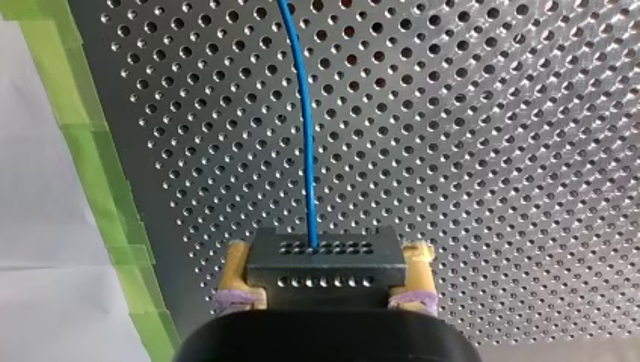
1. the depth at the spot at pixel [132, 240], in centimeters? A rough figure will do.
43 centimeters
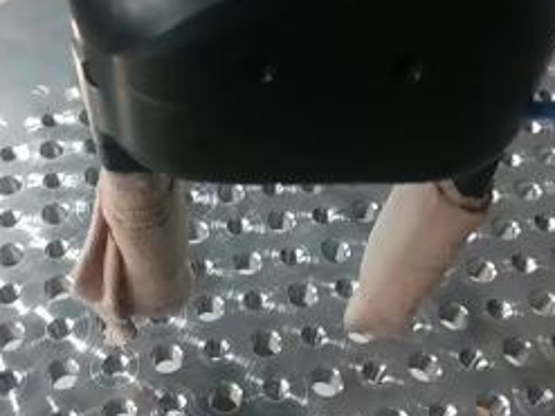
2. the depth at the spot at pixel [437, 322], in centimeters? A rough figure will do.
20 centimeters
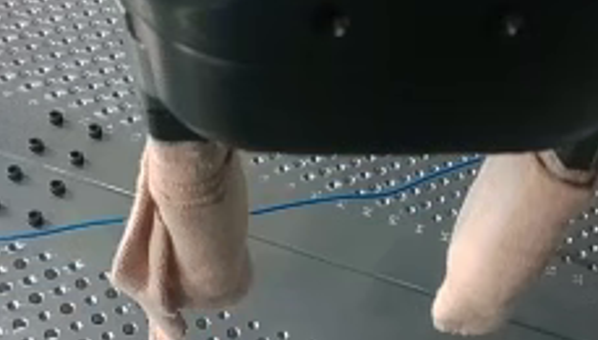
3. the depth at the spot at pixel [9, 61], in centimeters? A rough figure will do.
62 centimeters
